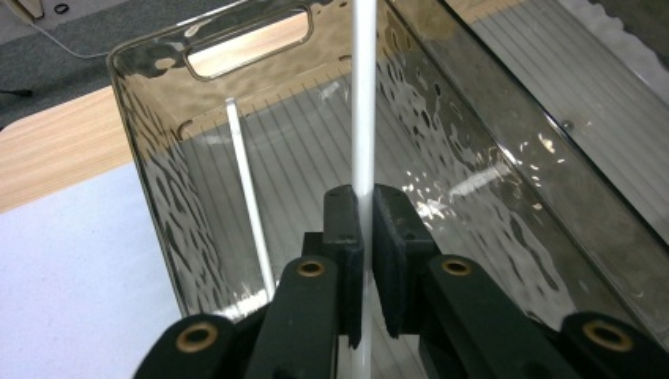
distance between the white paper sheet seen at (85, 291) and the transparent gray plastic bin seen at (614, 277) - 0.292 m
